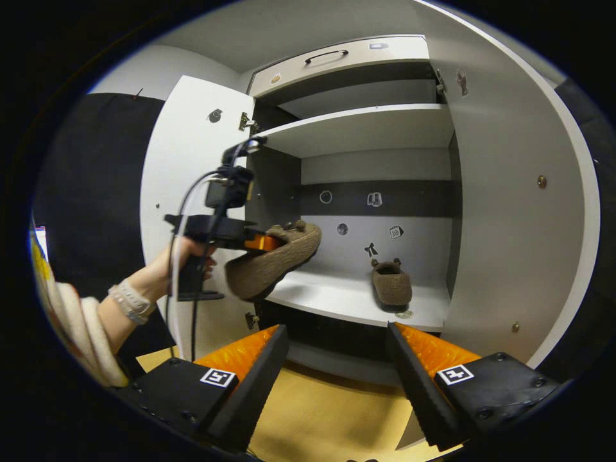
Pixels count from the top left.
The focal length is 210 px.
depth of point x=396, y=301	0.348 m
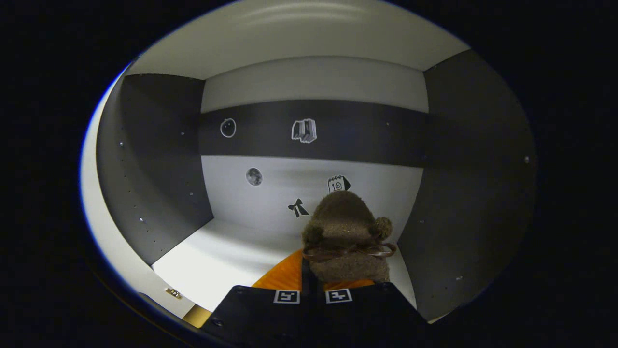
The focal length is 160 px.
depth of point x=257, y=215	0.340 m
